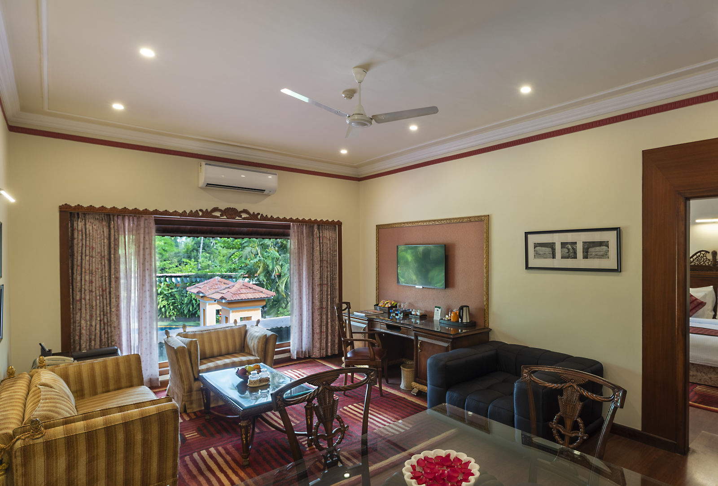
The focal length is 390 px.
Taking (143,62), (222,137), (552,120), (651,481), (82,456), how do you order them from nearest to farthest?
(651,481) < (82,456) < (143,62) < (552,120) < (222,137)

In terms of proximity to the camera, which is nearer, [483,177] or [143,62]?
[143,62]

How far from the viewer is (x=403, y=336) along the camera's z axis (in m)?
5.37

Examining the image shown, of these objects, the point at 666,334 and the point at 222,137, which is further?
the point at 222,137

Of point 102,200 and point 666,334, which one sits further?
point 102,200

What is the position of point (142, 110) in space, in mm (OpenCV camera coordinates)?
(-2162, -1324, 3922)

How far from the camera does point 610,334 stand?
3578mm

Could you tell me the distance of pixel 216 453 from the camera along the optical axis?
329 centimetres

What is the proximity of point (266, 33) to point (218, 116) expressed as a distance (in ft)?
5.81

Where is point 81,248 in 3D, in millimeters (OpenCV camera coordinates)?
(-3035, 59, 4305)

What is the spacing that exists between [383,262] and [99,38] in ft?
14.5

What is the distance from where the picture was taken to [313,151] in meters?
5.57

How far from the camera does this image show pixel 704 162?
3.09 metres

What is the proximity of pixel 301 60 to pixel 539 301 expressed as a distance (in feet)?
10.7

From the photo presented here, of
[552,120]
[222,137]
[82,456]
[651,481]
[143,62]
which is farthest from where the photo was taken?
[222,137]

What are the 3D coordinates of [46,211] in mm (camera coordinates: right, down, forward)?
(-3265, -333, 4117)

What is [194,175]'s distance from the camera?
16.5 ft

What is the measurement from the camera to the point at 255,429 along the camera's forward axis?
3.69 metres

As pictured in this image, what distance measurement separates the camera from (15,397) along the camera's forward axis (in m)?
2.48

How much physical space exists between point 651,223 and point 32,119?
5944 mm

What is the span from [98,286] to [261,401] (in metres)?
2.55

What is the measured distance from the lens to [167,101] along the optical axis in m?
3.69

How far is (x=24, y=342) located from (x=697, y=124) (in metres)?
6.47
